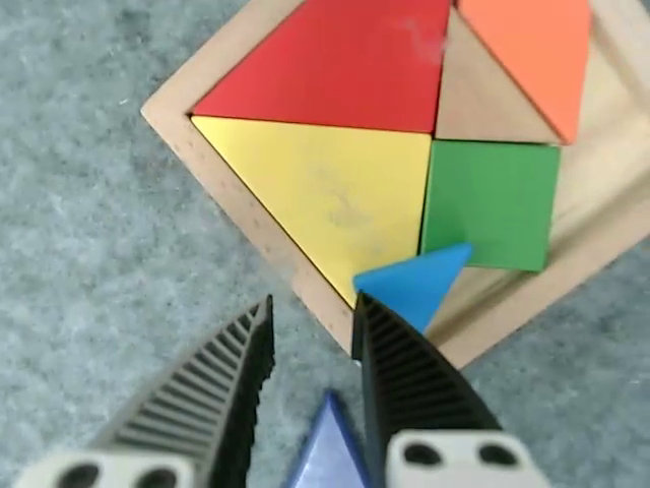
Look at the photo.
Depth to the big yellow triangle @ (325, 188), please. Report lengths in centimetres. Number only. 13.3
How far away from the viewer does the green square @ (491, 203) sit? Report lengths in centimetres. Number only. 13.1
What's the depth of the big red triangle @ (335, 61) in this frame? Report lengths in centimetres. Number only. 12.6
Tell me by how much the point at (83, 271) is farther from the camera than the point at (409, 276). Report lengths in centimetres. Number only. 2.1
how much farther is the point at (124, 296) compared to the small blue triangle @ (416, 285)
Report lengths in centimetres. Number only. 2.2
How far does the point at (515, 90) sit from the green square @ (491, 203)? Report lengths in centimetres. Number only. 3.1
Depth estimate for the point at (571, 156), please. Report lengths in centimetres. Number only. 13.6
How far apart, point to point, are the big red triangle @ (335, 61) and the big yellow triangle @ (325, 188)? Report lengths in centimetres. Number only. 3.5
